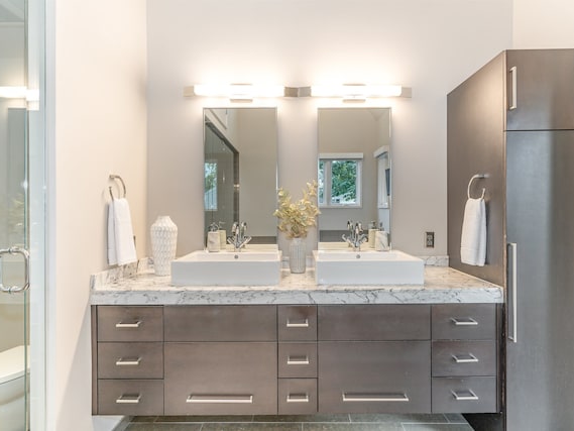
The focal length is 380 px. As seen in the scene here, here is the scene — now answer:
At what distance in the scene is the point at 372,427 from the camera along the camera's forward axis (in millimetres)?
2144

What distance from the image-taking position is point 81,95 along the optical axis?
72.2 inches

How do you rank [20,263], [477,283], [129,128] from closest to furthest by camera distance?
[20,263] → [477,283] → [129,128]

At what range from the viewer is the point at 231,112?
2.56m

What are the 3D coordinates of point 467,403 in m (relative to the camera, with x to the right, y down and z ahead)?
(0.90, 0.93, 1.85)

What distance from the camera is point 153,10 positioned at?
2.56m

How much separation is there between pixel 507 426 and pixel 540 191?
1155 millimetres

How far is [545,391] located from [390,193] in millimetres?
1366

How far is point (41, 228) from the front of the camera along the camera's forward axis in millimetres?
1643

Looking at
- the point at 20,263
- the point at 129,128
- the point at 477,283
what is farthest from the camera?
the point at 129,128

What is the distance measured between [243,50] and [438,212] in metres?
1.71

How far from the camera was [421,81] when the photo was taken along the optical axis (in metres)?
2.52

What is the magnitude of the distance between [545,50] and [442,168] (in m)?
0.90

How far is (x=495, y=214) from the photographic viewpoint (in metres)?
1.89

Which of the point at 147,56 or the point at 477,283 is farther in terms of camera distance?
the point at 147,56

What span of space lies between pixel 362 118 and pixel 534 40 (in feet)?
3.72

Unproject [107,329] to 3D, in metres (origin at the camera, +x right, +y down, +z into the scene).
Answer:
(-0.89, 0.57, 1.91)

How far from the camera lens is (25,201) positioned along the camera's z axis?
63.9 inches

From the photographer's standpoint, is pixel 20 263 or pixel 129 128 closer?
pixel 20 263

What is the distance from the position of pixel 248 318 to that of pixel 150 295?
50cm

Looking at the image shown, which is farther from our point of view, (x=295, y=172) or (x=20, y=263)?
(x=295, y=172)

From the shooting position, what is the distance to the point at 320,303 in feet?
6.15

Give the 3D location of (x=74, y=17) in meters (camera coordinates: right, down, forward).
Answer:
(-0.98, -0.92, 1.78)
